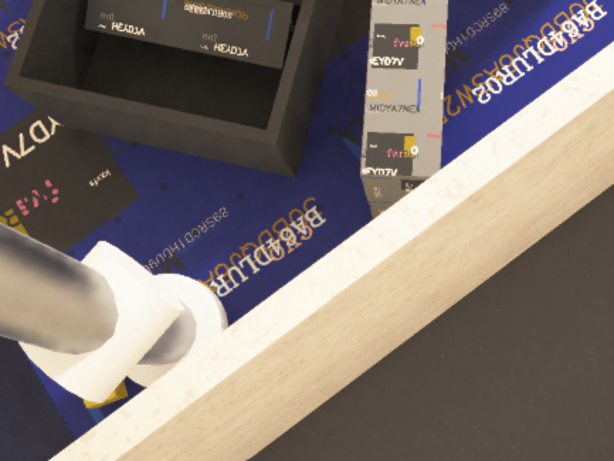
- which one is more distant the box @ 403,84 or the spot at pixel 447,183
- the box @ 403,84
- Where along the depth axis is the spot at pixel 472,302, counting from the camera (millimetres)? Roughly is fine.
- 1356 mm
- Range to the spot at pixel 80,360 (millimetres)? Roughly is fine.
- 571 mm
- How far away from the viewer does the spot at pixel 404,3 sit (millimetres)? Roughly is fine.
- 608 mm
